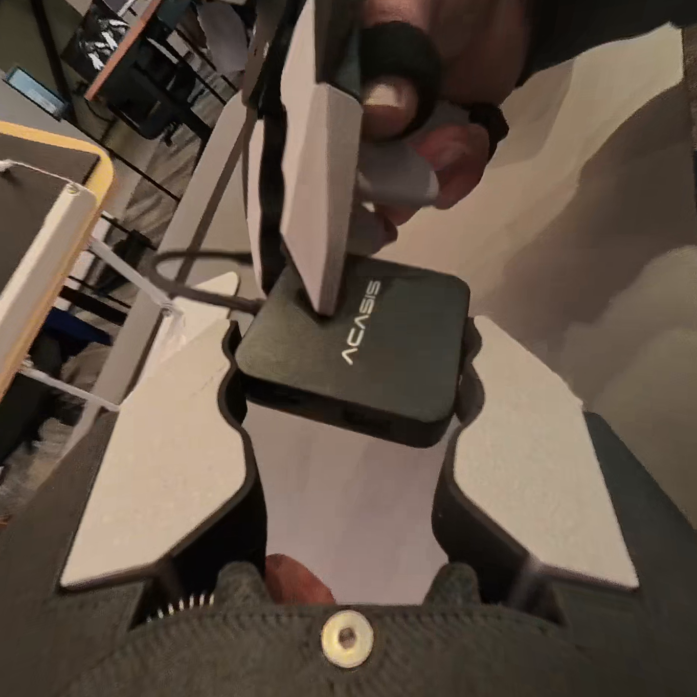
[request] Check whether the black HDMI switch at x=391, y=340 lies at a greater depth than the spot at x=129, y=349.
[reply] no
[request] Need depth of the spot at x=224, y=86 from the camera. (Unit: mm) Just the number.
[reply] 4014
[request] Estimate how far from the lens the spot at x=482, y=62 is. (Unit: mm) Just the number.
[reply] 180
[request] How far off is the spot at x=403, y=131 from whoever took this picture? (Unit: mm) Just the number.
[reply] 147
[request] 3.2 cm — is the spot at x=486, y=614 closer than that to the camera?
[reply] no
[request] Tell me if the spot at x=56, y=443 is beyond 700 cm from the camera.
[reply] no
